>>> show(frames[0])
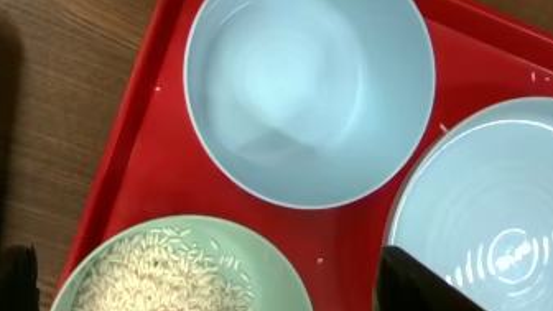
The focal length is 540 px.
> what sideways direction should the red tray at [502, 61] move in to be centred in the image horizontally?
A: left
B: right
A
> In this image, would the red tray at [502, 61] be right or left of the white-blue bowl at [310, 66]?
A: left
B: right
B
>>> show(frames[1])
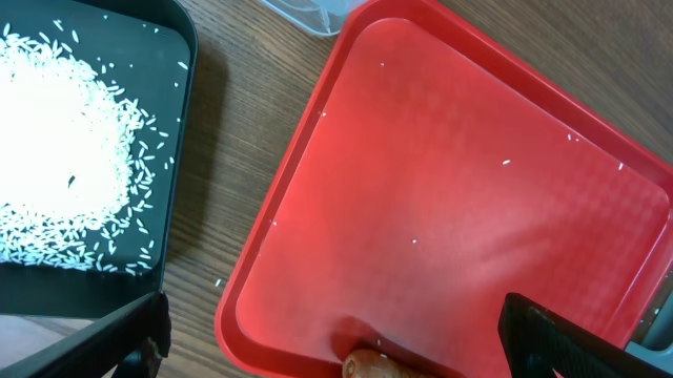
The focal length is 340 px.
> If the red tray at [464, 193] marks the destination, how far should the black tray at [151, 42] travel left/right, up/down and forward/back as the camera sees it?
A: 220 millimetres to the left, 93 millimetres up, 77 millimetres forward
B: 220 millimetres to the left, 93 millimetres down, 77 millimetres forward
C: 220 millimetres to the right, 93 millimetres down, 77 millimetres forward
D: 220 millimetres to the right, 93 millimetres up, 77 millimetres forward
C
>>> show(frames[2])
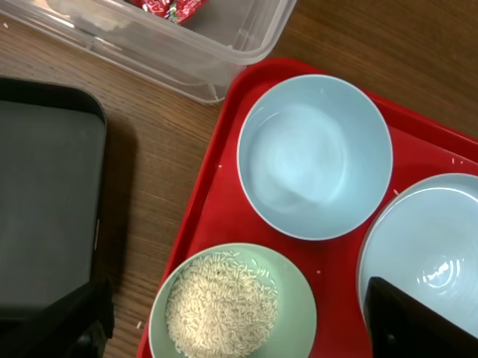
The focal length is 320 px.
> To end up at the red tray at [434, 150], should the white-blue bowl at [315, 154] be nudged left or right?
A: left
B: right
B
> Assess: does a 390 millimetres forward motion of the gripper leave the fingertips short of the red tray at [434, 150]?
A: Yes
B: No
B
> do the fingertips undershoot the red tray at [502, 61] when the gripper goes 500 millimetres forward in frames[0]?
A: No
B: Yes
A
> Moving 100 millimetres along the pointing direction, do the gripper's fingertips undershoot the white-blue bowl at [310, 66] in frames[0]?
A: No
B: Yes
B
